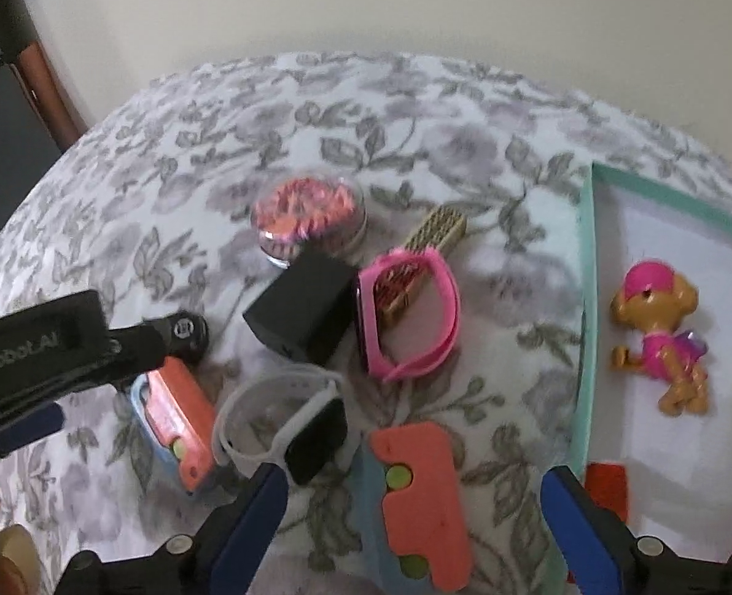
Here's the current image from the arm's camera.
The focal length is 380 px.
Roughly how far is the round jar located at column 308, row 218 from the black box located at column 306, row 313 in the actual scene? 2.5 in
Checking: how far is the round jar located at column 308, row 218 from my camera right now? Looks like 8.2 in.
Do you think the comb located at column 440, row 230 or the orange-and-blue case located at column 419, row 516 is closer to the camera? Closer: the orange-and-blue case
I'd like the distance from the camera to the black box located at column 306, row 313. 6.7 in from the camera.
